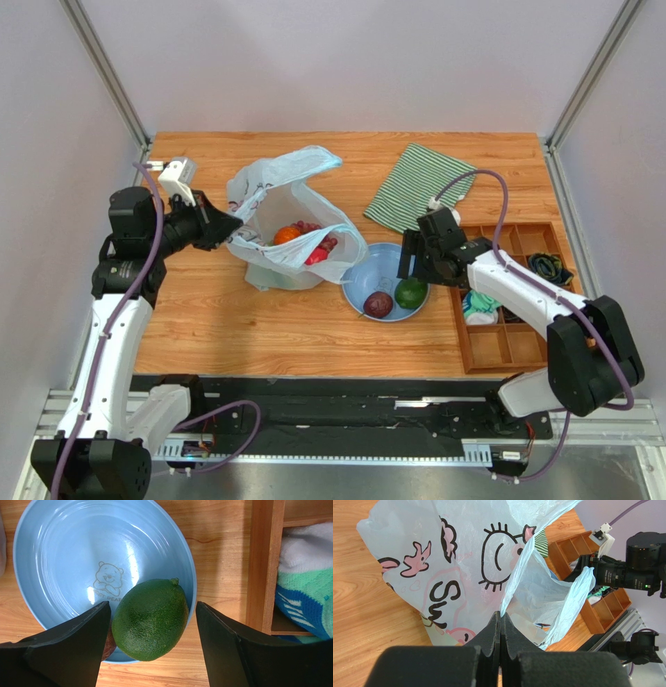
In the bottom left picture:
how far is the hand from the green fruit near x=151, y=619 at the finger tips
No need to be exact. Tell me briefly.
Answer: Approximately 1 centimeter.
